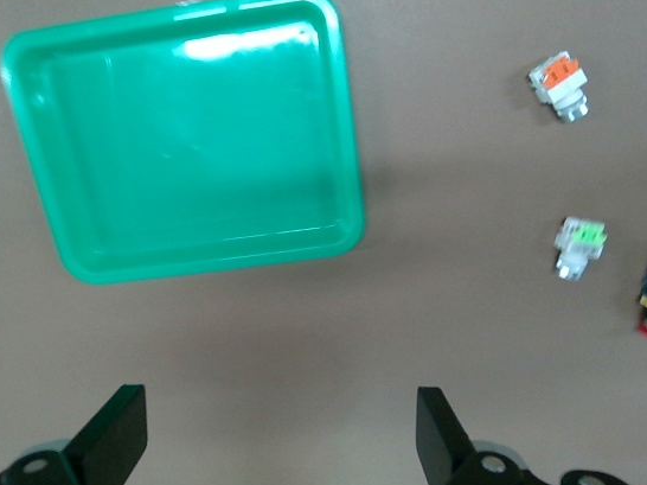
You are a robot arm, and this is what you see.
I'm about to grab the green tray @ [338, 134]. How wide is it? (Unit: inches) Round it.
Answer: 13
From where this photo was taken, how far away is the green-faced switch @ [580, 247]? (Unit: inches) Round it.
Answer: 19
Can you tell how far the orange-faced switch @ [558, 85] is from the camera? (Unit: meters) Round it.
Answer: 0.44
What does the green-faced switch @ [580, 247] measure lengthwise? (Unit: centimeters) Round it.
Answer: 7
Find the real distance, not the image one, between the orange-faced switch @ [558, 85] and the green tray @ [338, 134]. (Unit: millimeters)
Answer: 216
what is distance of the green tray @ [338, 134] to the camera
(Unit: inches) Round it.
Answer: 18
